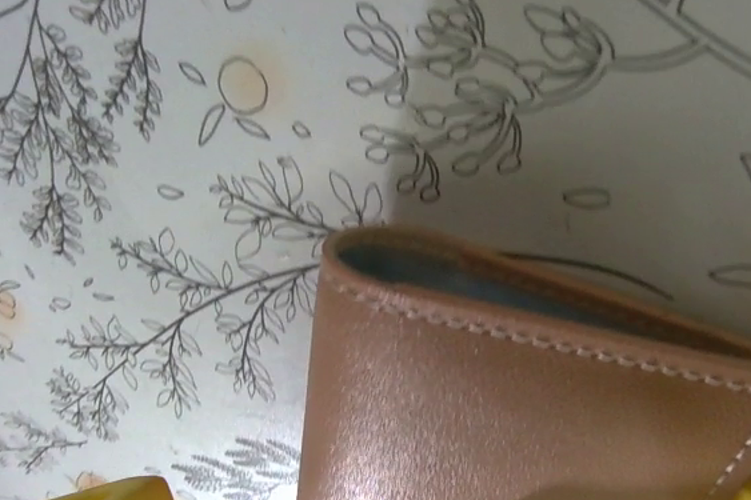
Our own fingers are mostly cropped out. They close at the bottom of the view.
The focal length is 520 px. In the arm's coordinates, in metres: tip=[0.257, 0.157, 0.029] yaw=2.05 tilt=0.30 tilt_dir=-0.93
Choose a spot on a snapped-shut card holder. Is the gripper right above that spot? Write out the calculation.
Snapped-shut card holder: at (528, 440)
Going straight down, the gripper lands at: (434, 499)
Error right in the picture ≈ 0.016 m
Error up in the picture ≈ 0.020 m
Picture right, in the arm's axes = (cos(yaw), sin(yaw)) = (cos(2.05), sin(2.05)) = (-0.461, 0.887)
Picture up, in the arm's axes = (-sin(yaw), cos(yaw)) = (-0.887, -0.461)
Move = error right * picture right + error up * picture up = 0.016 * (-0.461, 0.887) + 0.020 * (-0.887, -0.461) = (-0.025, 0.005) m
New position = tip + move = (0.257, 0.157) + (-0.025, 0.005) = (0.232, 0.162) m
Length of the move = sqrt((-0.025)^2 + 0.005^2) = 0.025 m
Lined up (within 0.02 m)? 0.025 >= 0.02, so no
